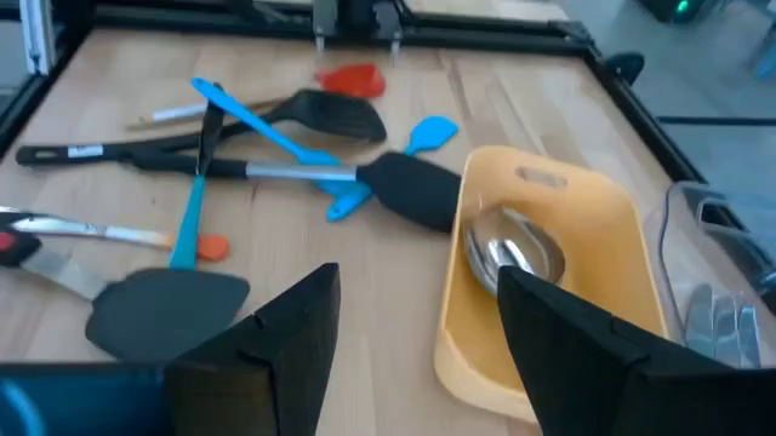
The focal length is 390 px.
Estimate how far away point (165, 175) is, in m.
0.377
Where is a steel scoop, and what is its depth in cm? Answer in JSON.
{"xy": [515, 257], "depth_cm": 32.2}
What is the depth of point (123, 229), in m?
0.330
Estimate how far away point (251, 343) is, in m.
0.063
